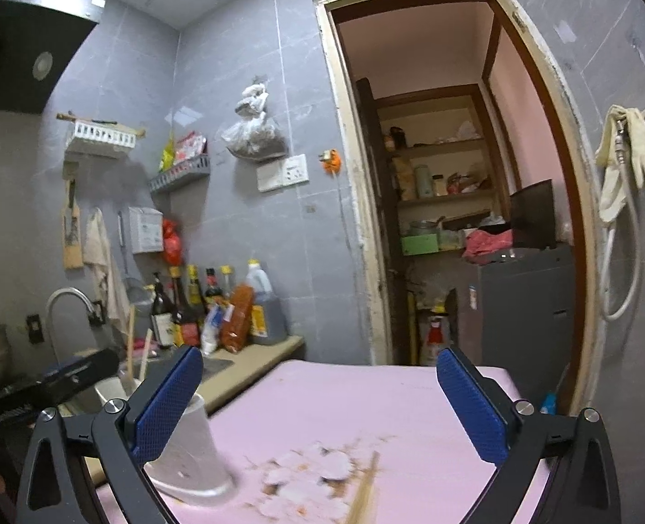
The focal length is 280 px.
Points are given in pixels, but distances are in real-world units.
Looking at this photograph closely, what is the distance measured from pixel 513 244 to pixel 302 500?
1.619 meters

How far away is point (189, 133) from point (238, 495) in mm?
1150

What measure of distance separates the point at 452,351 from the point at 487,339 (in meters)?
1.100

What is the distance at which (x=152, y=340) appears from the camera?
2.757 ft

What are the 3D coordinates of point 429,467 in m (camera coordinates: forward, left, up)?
(0.237, -0.124, -0.232)

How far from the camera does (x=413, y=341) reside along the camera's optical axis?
1.759m

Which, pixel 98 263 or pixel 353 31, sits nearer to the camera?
pixel 98 263

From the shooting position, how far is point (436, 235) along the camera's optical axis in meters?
1.770

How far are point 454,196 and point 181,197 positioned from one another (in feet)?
5.559

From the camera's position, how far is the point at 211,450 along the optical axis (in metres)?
0.224

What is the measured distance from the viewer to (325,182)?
79.2 centimetres

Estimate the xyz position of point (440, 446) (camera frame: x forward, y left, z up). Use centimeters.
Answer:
(26.8, -14.8, -22.7)

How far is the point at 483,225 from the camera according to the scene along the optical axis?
5.375 feet

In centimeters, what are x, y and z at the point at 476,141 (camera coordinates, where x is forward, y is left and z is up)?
(166.4, -111.4, 86.9)

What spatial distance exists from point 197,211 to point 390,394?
2.976 ft

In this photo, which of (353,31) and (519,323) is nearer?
(519,323)

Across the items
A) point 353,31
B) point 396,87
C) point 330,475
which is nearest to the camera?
point 330,475

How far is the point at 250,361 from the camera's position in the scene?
66.6 cm

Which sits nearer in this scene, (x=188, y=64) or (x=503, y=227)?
(x=188, y=64)

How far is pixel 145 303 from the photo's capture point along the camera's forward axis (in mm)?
845

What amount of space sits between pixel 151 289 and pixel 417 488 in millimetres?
998

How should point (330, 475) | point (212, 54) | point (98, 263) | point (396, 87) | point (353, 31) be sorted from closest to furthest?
point (330, 475), point (98, 263), point (212, 54), point (353, 31), point (396, 87)

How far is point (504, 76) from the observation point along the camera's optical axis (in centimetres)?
109.6
